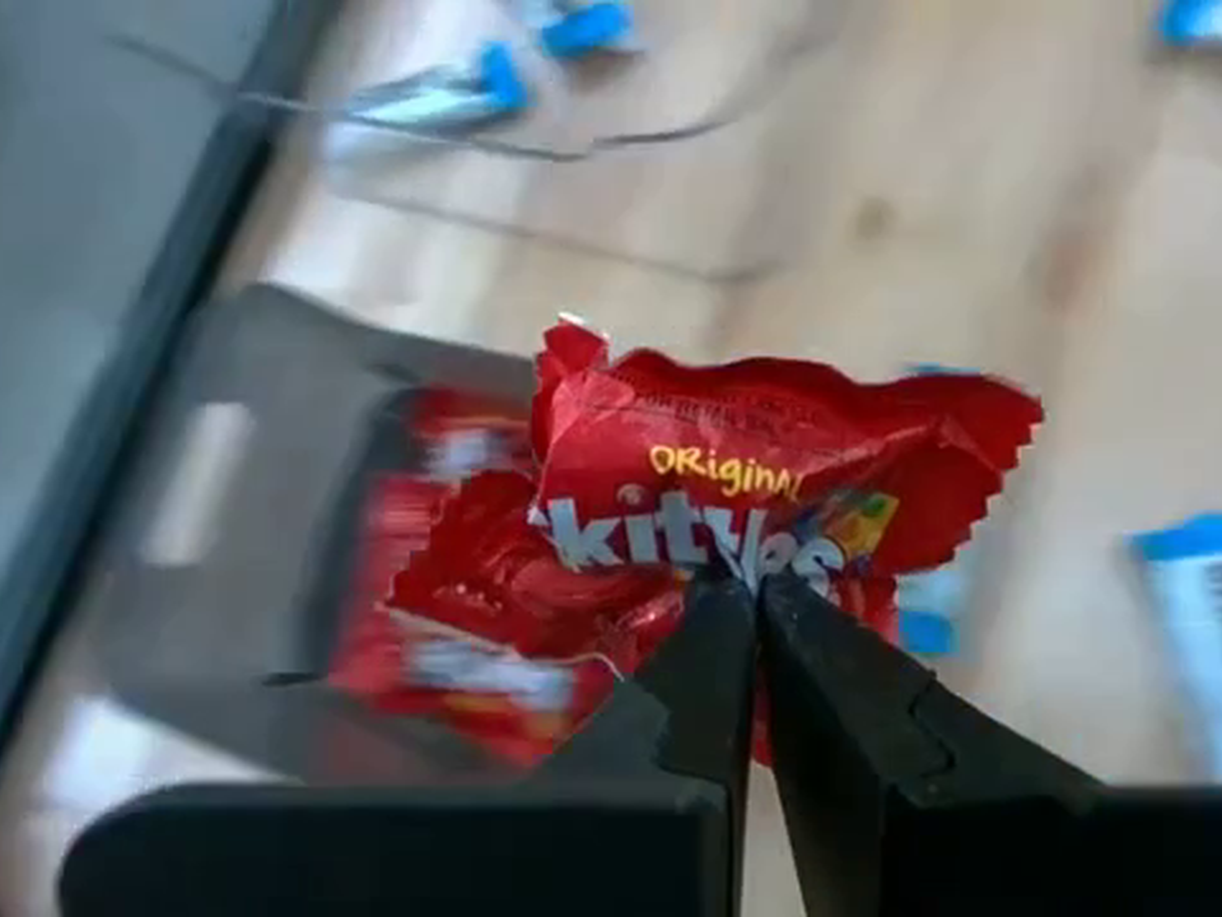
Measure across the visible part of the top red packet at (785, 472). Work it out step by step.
Physical size ≈ 6.3 cm
Endpoints: (535, 441), (990, 498)
Size in pixels = √((990 - 535)² + (498 - 441)²) = 459 px
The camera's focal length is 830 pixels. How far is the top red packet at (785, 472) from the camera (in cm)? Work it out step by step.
Distance = focal length × physical size / size in pixels = 830 × 6.3 / 459 = 11.4 cm
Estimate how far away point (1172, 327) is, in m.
0.271
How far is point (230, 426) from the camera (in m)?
0.355
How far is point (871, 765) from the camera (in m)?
0.062
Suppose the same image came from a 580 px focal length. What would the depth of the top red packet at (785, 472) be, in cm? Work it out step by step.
Distance = focal length × physical size / size in pixels = 580 × 6.3 / 459 = 8.0 cm
